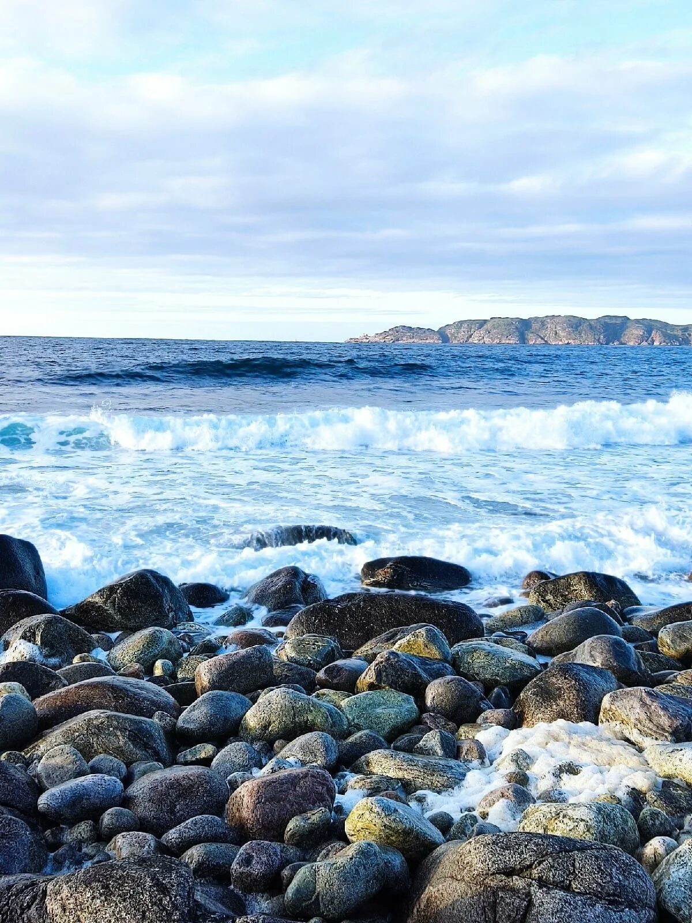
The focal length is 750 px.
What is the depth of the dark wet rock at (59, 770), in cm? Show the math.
Opposite edges: (36, 776), (84, 758)
True size ≈ 24.1 cm
Size in pixels = √((84 − 36)² + (776 − 758)²) = 51 px
Distance = focal length × true size ÷ size in pixels = 750 × 24.1 ÷ 51 = 354.4 cm
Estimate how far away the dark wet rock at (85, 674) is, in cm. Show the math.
Opposite edges: (62, 677), (109, 666)
True size ≈ 33.0 cm
Size in pixels = √((109 − 62)² + (677 − 666)²) = 48 px
Distance = focal length × true size ÷ size in pixels = 750 × 33.0 ÷ 48 = 515.6 cm
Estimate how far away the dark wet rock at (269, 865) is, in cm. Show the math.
Opposite edges: (234, 859), (303, 859)
True size ≈ 26.3 cm
Size in pixels = 303 − 234 = 69 px
Distance = focal length × true size ÷ size in pixels = 750 × 26.3 ÷ 69 = 285.9 cm
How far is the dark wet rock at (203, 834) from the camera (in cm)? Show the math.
Opposite edges: (162, 843), (230, 827)
True size ≈ 29.3 cm
Size in pixels = √((230 − 162)² + (843 − 827)²) = 70 px
Distance = focal length × true size ÷ size in pixels = 750 × 29.3 ÷ 70 = 313.9 cm
